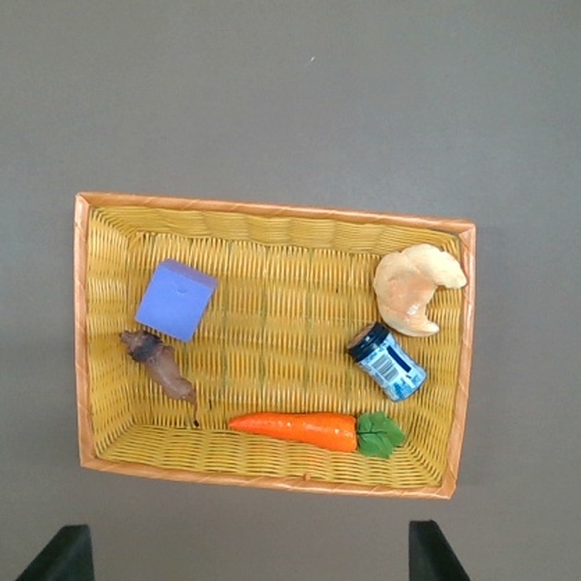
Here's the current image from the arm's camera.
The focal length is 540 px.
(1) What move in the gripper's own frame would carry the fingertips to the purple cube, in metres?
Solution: left 0.09 m, up 0.06 m, forward 0.38 m
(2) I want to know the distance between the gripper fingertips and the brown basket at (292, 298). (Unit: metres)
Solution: 0.43 m
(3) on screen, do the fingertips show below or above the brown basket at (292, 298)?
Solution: below
